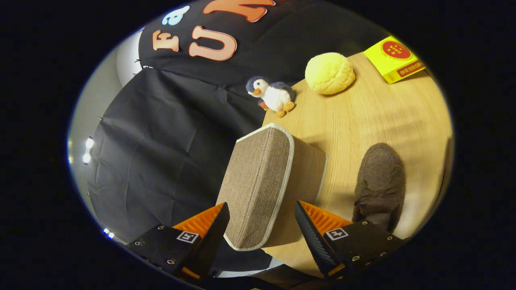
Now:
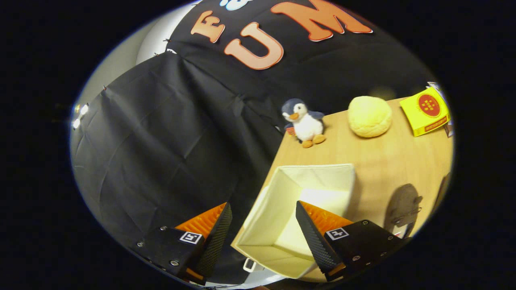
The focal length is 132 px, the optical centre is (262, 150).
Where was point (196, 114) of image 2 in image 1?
[188, 113]
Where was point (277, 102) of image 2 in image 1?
hidden
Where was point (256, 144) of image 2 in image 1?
[249, 125]
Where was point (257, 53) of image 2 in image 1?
[216, 48]
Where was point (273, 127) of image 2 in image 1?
hidden
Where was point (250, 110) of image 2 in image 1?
[234, 95]
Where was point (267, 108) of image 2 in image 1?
hidden
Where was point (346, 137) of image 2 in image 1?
[313, 98]
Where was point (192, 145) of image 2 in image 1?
[191, 139]
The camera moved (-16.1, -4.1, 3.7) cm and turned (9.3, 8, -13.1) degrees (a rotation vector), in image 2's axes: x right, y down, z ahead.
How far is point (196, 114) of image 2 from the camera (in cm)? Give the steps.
Match in image 1: (188, 113)
Lens distortion: too large to triangulate
Estimated depth ≈ 76.9 cm
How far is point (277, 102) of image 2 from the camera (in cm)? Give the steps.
Match in image 1: hidden, so can't triangulate
Estimated depth ≈ 83.2 cm
